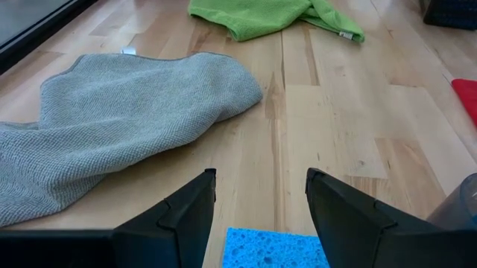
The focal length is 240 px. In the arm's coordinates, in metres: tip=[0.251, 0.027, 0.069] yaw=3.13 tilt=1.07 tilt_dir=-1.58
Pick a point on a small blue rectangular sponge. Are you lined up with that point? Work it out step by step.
Small blue rectangular sponge: at (276, 249)
Where the gripper would land if lowered straight down: (255, 235)
Offset right in the picture ≈ 0.013 m
Offset up in the picture ≈ -0.010 m
Picture right, in the arm's axes = (cos(yaw), sin(yaw)) = (cos(3.13), sin(3.13)) = (-1.000, 0.012)
Picture up, in the arm's axes = (-sin(yaw), cos(yaw)) = (-0.012, -1.000)
Move = offset right × picture right + offset up × picture up = 0.013 × (-1.000, 0.012) + (-0.010) × (-0.012, -1.000) = (-0.013, 0.010) m
New position = tip + move = (0.251, 0.027) + (-0.013, 0.010) = (0.238, 0.037) m
Distance to move = √((-0.013)² + 0.010²) = 0.016 m
Lined up (within 0.02 m)? 0.016 < 0.02, so yes
